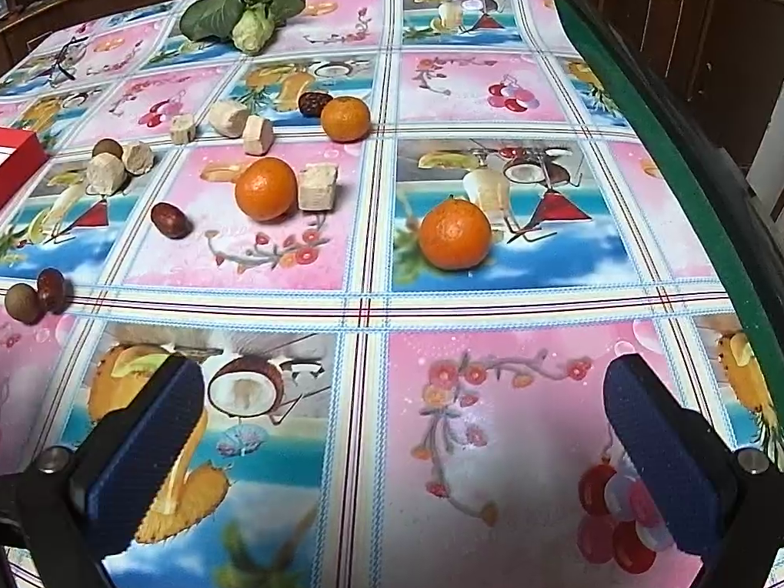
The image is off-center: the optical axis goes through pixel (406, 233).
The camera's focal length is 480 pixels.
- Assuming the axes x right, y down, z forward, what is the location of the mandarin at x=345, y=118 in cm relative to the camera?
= (-3.5, -6.5, 28.7)
